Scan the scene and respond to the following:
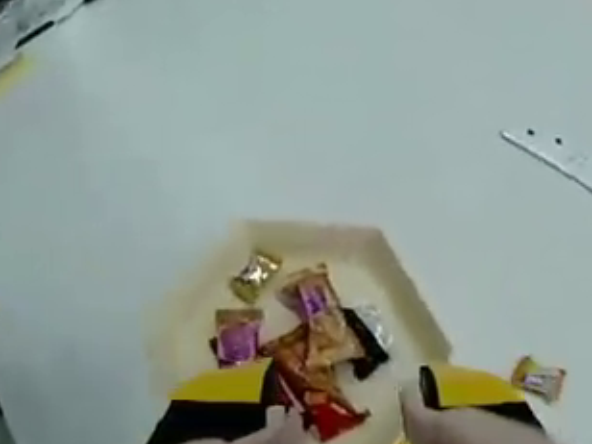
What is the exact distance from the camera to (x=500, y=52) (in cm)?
48.7

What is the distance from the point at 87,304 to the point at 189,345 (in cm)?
11.8

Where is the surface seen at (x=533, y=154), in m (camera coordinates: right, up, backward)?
(0.241, 0.067, -0.370)

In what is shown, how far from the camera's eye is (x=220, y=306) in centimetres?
31.7

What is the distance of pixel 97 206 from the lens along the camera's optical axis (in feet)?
1.340

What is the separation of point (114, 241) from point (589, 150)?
50.1 centimetres

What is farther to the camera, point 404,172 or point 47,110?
point 47,110

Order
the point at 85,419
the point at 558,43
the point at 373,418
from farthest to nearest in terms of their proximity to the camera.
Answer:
the point at 558,43 > the point at 85,419 > the point at 373,418

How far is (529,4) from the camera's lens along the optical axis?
578mm

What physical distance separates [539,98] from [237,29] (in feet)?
1.492

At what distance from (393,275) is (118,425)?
0.794 feet

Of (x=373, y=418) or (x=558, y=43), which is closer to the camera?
(x=373, y=418)

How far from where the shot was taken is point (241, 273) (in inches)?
12.66

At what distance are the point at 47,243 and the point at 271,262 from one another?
257mm

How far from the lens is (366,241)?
30.8 cm

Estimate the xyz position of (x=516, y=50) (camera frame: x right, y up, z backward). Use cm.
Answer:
(30.4, 24.0, -48.7)

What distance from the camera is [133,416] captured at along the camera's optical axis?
0.904 feet

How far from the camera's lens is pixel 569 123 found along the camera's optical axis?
1.278 ft

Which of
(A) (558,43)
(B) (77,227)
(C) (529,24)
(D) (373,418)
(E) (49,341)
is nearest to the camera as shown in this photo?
(D) (373,418)

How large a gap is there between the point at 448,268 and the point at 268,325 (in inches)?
5.83

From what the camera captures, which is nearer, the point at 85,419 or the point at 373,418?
the point at 373,418

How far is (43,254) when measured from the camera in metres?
0.380

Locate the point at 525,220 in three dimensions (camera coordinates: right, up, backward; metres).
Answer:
(0.202, -0.001, -0.328)
